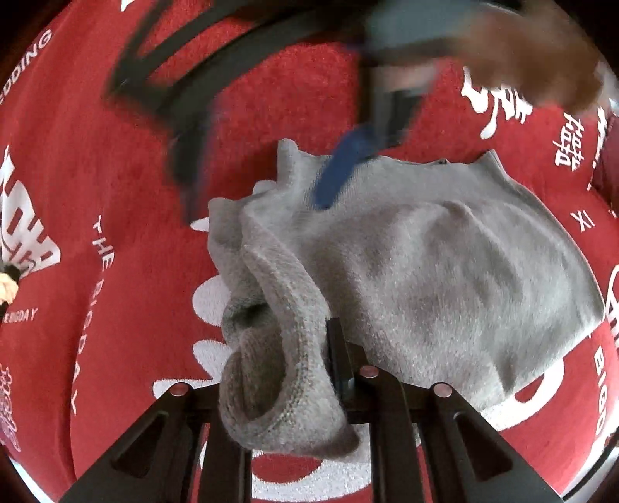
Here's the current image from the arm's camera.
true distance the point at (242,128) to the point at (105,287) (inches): 11.3
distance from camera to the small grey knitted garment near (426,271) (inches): 6.6
